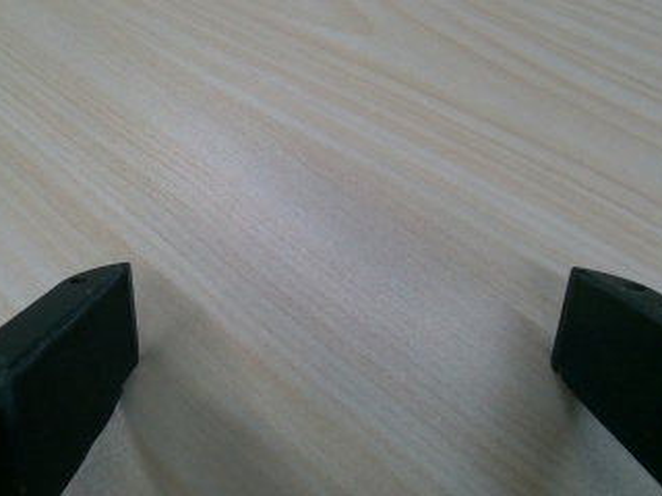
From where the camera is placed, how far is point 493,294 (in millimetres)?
109

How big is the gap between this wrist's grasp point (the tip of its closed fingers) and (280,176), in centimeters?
3.1

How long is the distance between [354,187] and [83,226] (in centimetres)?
7.2

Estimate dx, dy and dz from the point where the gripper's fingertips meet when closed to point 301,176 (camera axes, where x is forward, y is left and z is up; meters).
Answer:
(0.009, 0.009, 0.026)

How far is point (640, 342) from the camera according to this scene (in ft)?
0.231

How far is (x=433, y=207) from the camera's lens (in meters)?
0.119

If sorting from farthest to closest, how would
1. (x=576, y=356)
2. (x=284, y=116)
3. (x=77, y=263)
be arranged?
(x=284, y=116)
(x=77, y=263)
(x=576, y=356)

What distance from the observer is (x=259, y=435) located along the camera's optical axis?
92 mm

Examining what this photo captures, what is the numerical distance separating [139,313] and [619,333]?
0.312ft

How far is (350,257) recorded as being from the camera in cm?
11.2

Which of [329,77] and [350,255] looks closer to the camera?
[350,255]

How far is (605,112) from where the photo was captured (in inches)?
5.40

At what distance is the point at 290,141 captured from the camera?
0.417ft

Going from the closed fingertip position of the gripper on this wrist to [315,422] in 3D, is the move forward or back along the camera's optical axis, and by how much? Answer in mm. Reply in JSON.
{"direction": "back", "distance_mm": 19}

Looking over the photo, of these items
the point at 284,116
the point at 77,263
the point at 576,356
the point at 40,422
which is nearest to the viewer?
the point at 40,422

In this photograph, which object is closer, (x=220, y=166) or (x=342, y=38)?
(x=220, y=166)

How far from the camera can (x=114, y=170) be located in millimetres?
120

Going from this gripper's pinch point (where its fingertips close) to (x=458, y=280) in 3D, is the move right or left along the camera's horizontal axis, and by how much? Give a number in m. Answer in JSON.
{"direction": "right", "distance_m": 0.030}

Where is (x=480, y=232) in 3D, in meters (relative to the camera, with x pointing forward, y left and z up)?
(0.117, -0.038, 0.004)

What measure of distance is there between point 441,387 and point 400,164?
2.35 inches

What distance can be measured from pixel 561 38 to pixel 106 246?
154 mm

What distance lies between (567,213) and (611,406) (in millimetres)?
58

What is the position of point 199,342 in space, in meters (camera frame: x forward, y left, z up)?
(0.100, 0.030, -0.021)

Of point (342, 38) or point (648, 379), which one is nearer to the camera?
point (648, 379)

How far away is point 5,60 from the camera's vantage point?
5.42 inches

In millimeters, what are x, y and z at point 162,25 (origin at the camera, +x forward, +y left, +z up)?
(147, 57, 75)

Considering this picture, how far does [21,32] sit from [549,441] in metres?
0.194
